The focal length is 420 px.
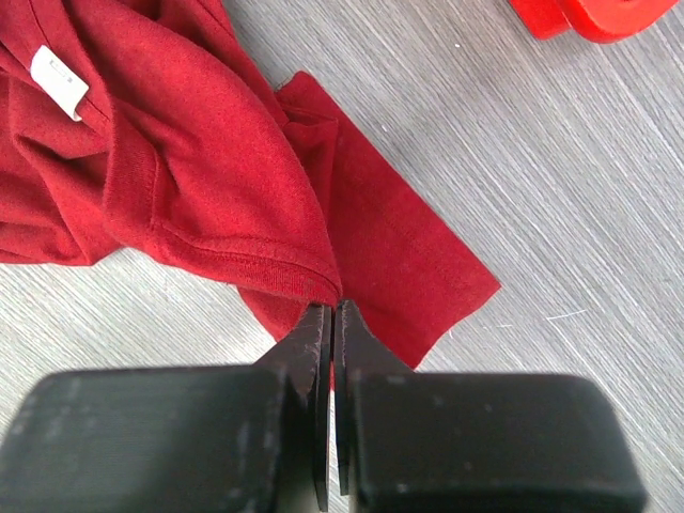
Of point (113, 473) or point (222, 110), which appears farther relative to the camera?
point (222, 110)

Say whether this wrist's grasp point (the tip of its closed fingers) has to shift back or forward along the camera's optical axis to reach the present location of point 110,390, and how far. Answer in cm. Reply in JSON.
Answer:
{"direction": "back", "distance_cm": 11.5}

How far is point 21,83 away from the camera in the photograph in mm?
206

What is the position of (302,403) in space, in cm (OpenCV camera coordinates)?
(-0.5, 1.7, 4.7)

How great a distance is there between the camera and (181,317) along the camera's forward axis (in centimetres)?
27.8

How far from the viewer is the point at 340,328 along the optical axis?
11.0 cm

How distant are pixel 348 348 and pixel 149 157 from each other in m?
0.141

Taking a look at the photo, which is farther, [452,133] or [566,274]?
[566,274]

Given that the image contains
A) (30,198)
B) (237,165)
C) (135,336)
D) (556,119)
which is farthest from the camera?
(135,336)

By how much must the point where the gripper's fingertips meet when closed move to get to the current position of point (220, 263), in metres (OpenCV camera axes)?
(-0.046, -0.015, 0.018)

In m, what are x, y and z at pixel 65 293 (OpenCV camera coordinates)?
(-0.182, 0.024, 0.272)

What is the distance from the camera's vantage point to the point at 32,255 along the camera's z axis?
0.245 m

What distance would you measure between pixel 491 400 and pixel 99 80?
21.5 centimetres

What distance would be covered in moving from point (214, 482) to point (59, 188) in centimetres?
24.2

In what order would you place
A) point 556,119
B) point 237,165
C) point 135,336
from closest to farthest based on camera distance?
1. point 237,165
2. point 556,119
3. point 135,336

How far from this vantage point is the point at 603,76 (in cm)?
25.4

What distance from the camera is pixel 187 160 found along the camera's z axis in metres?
0.184

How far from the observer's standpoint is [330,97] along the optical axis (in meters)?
0.248

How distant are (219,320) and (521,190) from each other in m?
0.214

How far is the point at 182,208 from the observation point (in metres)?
0.184

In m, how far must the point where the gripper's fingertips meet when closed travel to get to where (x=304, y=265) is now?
0.020

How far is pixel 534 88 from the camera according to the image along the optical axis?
0.254 meters

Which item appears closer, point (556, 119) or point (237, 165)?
point (237, 165)

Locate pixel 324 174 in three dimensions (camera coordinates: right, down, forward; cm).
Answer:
(-1.1, -4.7, 24.1)

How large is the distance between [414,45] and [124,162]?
0.569 ft

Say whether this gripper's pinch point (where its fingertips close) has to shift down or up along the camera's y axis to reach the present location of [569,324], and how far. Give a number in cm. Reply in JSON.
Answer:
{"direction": "down", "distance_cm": 2.9}

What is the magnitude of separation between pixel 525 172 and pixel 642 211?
85 mm
